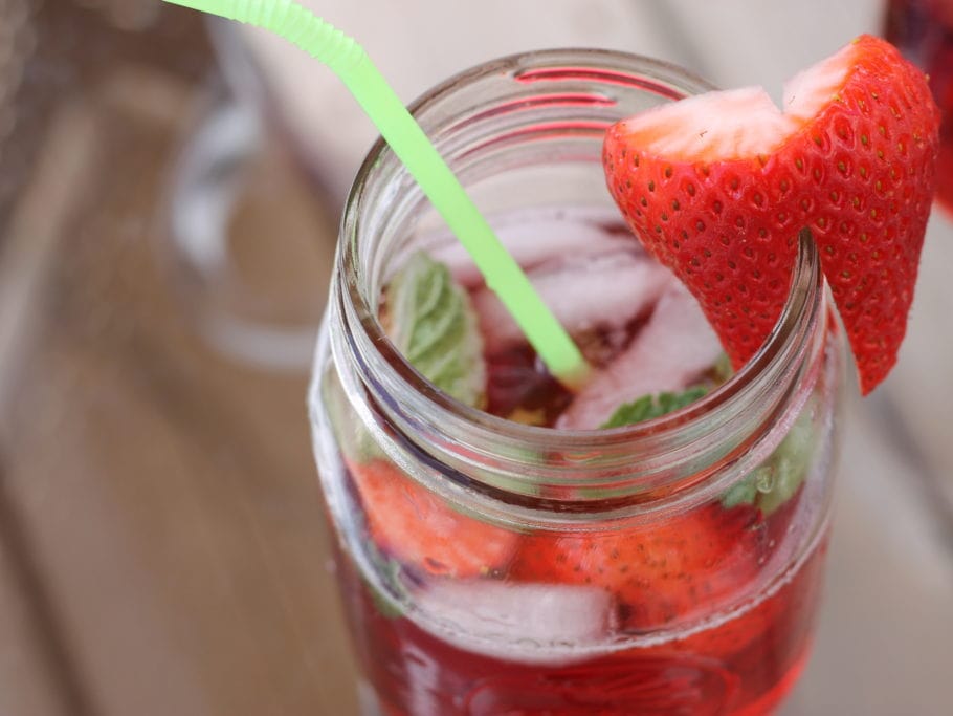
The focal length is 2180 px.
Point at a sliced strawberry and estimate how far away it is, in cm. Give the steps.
Pixel: (784, 187)
Edge pixels: (620, 203), (932, 187)
Size in the image = √((932 - 620)² + (203 - 187)²) = 312 px
Actual size ≈ 4.4 cm
Depth = focal length × actual size / size in the image = 2180 × 4.4 / 312 = 30.7 cm
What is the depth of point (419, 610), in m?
0.33
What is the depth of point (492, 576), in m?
0.32
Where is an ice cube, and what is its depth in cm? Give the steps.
Pixel: (518, 619)
Edge pixels: (417, 608), (617, 625)
Size in the image = √((617 - 417)² + (625 - 608)²) = 201 px
Actual size ≈ 3.0 cm
Depth = focal length × actual size / size in the image = 2180 × 3.0 / 201 = 32.5 cm
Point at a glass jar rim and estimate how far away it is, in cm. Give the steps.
Pixel: (572, 445)
Edge pixels: (340, 234), (812, 371)
Size in the image = √((812 - 340)² + (371 - 234)²) = 491 px
Actual size ≈ 6.8 cm
Depth = focal length × actual size / size in the image = 2180 × 6.8 / 491 = 30.2 cm
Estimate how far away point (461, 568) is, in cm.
32.1
